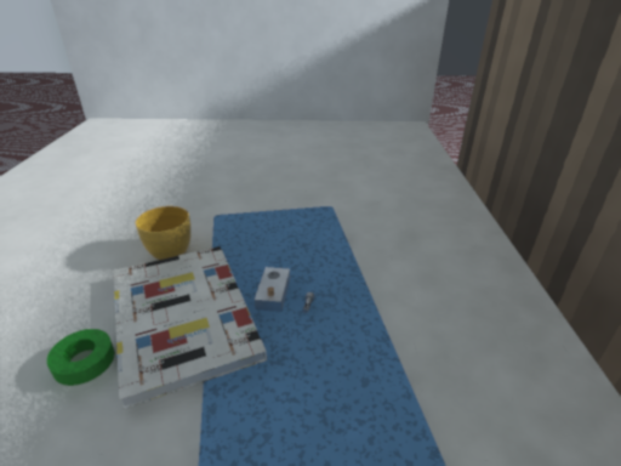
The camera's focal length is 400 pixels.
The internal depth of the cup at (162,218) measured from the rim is 5.6 cm.
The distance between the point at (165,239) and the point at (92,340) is 17.5 cm.
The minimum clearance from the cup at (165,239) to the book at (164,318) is 1.3 cm.
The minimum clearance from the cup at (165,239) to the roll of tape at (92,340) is 15.3 cm.
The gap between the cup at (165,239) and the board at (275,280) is 13.8 cm.
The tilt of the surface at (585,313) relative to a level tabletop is 90°.
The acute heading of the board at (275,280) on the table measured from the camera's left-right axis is 83°.
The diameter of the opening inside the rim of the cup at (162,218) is 7.5 cm.
